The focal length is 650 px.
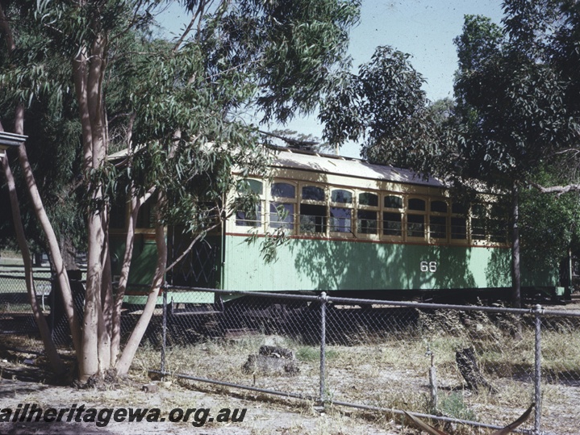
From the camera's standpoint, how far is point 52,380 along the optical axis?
29.3ft

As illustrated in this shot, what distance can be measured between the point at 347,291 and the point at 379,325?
1241 mm

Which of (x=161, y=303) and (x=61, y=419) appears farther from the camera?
(x=161, y=303)

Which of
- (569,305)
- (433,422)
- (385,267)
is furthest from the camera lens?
(569,305)

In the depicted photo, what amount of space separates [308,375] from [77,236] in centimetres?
898

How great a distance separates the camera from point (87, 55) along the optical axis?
344 inches

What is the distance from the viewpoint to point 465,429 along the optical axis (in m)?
6.27

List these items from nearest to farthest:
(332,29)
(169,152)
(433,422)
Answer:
(433,422) → (169,152) → (332,29)

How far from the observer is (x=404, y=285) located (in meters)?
14.1

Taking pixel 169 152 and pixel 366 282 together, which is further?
pixel 366 282

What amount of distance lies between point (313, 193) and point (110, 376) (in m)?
5.57

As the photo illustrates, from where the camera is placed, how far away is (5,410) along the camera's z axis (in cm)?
708

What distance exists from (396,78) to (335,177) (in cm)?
313

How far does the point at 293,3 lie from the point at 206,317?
7.04 metres

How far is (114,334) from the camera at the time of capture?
8938 mm

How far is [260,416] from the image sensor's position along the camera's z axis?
704 centimetres

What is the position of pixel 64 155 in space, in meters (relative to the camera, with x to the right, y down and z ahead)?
(-4.90, -1.35, 14.32)

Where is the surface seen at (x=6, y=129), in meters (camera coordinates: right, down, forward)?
(-6.24, -1.94, 14.51)

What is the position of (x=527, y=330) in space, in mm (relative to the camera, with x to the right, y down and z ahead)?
(4983, 2373, 13618)

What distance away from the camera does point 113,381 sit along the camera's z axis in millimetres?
8452

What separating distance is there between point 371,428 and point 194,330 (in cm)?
702

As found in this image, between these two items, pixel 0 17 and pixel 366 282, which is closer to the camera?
pixel 0 17

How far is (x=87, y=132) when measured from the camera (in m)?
8.64
